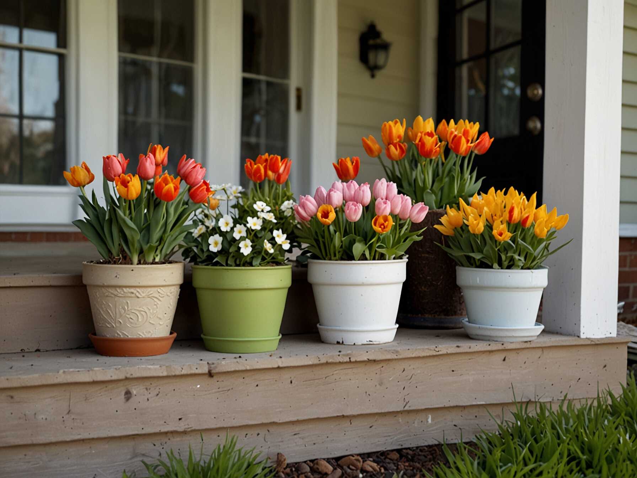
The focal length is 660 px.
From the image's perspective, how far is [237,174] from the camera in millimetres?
3436

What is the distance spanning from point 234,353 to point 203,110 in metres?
1.96

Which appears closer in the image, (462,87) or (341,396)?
(341,396)

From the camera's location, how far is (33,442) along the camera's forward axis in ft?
4.59

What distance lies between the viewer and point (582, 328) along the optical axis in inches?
78.2

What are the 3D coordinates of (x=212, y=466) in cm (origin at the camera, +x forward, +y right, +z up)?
(142, -23, -49)

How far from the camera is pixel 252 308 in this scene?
5.48 ft

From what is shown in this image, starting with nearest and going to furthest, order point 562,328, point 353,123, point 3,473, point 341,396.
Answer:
point 3,473
point 341,396
point 562,328
point 353,123

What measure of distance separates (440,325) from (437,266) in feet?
0.63

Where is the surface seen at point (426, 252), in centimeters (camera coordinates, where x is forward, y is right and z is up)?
(207, 34, -4)

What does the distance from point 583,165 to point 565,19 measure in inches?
18.3

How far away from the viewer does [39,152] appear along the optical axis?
10.4 ft

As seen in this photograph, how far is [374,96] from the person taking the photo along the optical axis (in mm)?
3857

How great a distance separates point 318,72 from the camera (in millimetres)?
3543

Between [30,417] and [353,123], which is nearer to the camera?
[30,417]

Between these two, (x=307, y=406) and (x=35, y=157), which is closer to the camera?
(x=307, y=406)

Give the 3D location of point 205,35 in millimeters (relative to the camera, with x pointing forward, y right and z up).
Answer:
(3342, -575, 1033)

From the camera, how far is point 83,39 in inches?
119

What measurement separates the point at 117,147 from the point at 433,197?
1966mm

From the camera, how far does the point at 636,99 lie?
12.0 feet

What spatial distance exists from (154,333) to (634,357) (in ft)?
6.10

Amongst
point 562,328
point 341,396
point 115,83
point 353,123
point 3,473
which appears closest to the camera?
point 3,473

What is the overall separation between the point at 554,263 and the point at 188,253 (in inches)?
44.6
